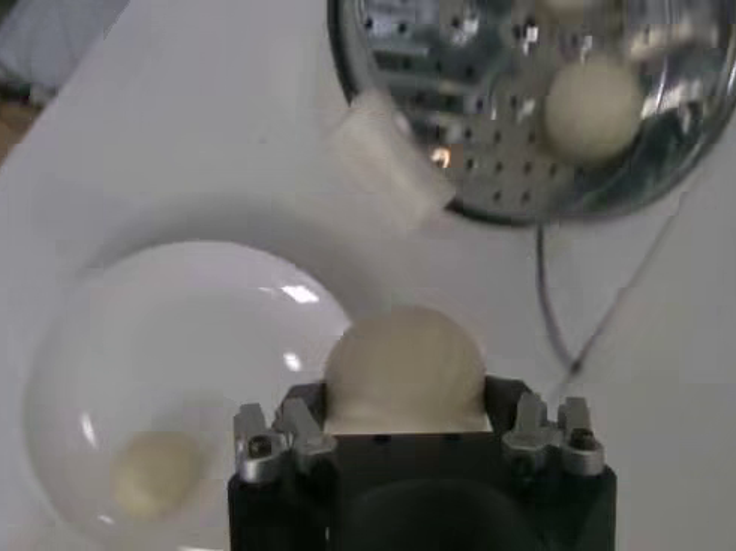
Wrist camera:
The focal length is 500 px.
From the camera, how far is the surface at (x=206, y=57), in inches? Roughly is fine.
19 in
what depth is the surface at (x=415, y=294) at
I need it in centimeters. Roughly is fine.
54 cm
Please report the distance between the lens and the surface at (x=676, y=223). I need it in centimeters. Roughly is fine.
59 cm
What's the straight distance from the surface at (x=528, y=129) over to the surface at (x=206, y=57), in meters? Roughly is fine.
0.31 m
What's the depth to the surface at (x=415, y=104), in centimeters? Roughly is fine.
37 cm
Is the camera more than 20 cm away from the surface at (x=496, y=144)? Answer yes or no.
Yes
